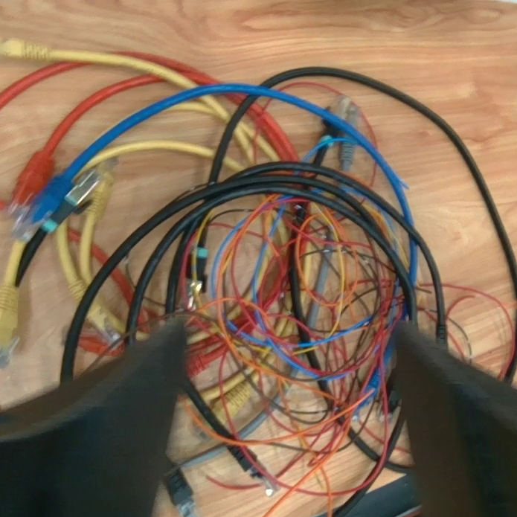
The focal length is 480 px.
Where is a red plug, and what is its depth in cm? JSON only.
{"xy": [39, 168], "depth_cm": 27.7}
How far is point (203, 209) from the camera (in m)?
0.294
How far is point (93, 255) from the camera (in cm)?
29.6
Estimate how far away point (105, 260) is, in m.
0.297
